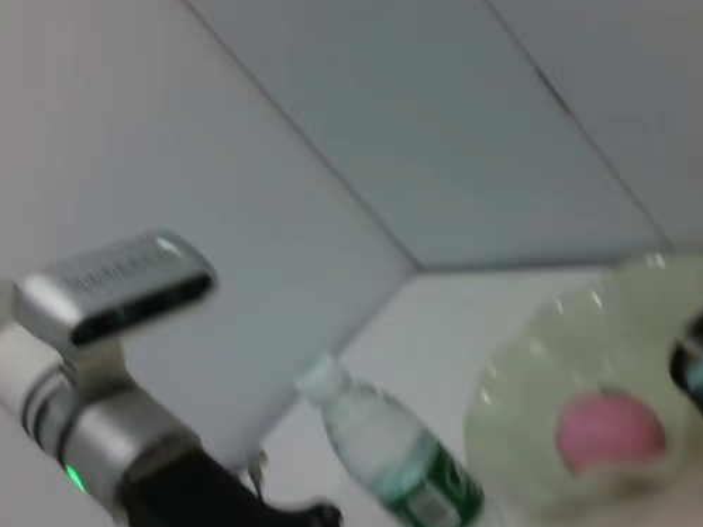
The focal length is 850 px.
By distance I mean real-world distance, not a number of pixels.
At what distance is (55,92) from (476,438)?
0.594m

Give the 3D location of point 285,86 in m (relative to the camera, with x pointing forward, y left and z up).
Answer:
(0.960, 0.075, 0.200)

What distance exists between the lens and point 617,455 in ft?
1.677

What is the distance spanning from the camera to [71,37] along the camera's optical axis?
0.915 meters

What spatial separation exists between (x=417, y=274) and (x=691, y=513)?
2.006 feet

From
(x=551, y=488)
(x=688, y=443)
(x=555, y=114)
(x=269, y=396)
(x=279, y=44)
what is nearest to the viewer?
(x=688, y=443)

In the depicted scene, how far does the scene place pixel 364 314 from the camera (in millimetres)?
1067

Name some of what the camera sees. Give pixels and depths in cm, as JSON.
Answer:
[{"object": "green label", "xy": [443, 500], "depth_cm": 55.9}]

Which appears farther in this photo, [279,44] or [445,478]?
[279,44]

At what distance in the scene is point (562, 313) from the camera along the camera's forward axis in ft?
2.156

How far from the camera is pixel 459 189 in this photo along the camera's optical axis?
870 mm

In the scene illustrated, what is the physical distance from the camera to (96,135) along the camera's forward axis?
929mm

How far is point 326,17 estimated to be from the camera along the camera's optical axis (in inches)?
31.42

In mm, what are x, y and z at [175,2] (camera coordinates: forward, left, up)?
(960, 199, 296)

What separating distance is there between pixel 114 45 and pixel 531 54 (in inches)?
19.53

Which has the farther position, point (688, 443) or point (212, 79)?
point (212, 79)

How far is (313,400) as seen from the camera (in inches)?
21.58

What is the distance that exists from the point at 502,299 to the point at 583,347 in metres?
0.217
